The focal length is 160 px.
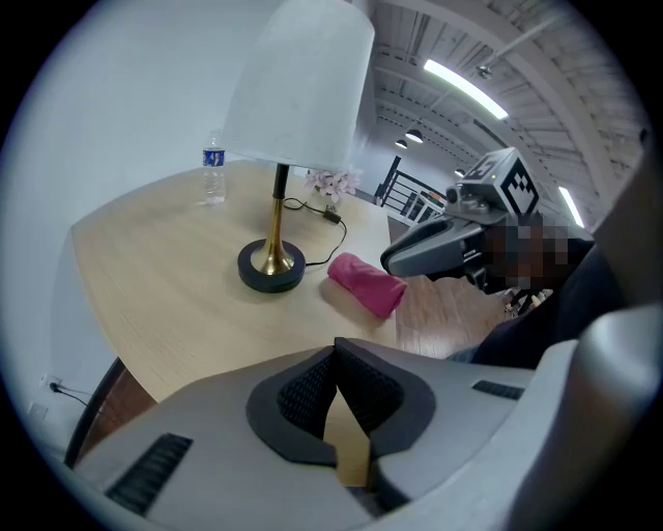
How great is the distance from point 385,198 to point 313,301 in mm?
3590

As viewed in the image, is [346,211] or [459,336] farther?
[459,336]

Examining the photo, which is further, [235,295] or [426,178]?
[426,178]

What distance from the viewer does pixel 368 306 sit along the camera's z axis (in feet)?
0.98

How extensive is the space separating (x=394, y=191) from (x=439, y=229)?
3766 mm

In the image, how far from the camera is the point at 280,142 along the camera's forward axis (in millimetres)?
108

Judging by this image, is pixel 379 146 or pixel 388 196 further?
pixel 379 146

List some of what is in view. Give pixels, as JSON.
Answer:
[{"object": "ceiling strip lights", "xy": [464, 88]}]

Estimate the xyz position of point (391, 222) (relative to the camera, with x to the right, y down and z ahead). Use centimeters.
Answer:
(123.3, -87.0, 313.4)

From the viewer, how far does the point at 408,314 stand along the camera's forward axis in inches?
56.62

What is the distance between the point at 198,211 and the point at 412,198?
12.503ft

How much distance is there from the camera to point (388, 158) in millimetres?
4143

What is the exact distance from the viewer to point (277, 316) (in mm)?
235

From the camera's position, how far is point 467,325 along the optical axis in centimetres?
156.7

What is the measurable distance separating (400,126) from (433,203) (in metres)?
3.38

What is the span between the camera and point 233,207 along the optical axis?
16.51 inches

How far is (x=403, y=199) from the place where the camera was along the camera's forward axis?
3334 millimetres

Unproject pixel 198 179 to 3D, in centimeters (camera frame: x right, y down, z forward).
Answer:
(-57.2, -35.7, 49.4)
